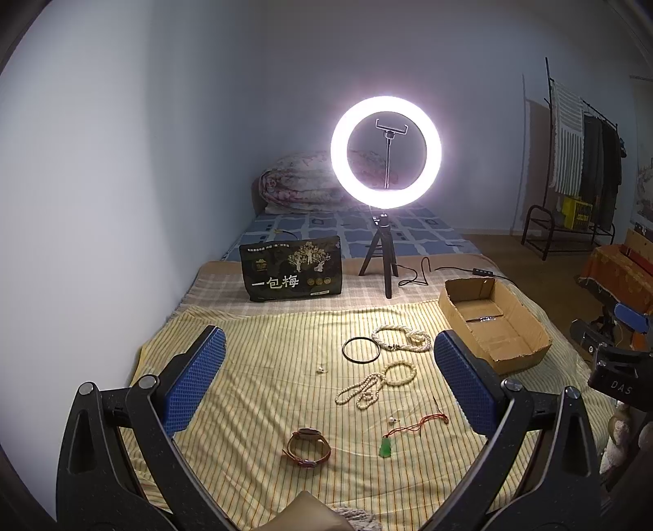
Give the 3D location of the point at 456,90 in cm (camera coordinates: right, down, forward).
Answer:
(99.8, -129.0, 143.4)

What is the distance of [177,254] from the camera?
0.59m

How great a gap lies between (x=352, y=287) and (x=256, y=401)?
0.39 metres

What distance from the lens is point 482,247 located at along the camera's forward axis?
5.618 ft

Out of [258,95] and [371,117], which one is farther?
[258,95]

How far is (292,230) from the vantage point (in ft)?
3.67

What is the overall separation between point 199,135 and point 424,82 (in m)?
1.63

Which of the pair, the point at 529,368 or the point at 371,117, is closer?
the point at 529,368

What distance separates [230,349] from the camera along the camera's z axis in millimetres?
446

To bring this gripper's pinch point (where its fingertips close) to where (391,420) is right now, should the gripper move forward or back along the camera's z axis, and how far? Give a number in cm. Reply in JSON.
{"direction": "forward", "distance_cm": 17.8}

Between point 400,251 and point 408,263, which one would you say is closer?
point 408,263

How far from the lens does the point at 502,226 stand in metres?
1.94

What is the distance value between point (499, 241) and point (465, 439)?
2059mm

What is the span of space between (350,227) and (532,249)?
1.74 metres

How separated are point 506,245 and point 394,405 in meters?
2.01

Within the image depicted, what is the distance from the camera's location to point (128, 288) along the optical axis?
0.39 m

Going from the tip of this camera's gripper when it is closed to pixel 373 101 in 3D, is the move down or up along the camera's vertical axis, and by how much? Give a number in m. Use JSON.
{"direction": "up", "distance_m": 0.357}

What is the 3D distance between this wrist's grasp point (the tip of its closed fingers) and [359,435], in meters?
0.28

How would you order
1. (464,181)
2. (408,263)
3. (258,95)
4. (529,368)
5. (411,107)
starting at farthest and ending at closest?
(464,181) > (258,95) > (408,263) > (411,107) > (529,368)

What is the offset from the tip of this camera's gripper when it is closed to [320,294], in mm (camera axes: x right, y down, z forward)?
(-16, 53, 485)

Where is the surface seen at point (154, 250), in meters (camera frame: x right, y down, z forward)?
(-0.400, -0.017, 0.484)

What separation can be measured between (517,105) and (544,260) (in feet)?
4.47

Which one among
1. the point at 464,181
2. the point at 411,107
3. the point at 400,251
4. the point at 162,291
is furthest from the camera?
the point at 464,181

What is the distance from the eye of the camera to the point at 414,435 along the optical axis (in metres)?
0.28

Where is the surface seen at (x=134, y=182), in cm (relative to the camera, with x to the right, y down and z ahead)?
(-40.2, -15.8, 39.7)

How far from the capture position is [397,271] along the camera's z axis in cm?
73.1

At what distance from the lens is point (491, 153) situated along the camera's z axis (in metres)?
1.65
